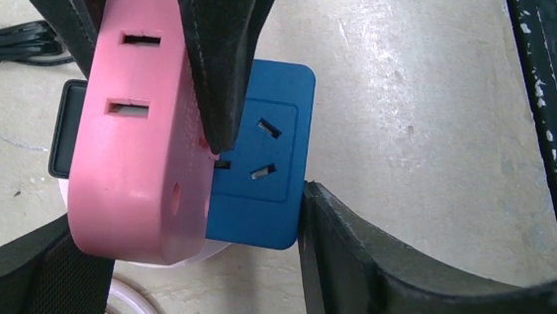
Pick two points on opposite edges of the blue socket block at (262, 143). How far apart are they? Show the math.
True span: about 5.7 cm
Endpoints: (250, 244), (273, 62)
Span in pixels = sqrt((273 - 250)^2 + (244 - 62)^2) = 183 px
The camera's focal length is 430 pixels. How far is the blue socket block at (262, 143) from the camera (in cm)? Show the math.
Distance = focal length * true span / span in pixels = 430 * 5.7 / 183 = 13.4 cm
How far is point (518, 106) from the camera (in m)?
0.218
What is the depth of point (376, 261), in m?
0.081
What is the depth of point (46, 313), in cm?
8.4
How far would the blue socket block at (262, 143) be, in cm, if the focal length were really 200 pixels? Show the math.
Distance = focal length * true span / span in pixels = 200 * 5.7 / 183 = 6.2 cm
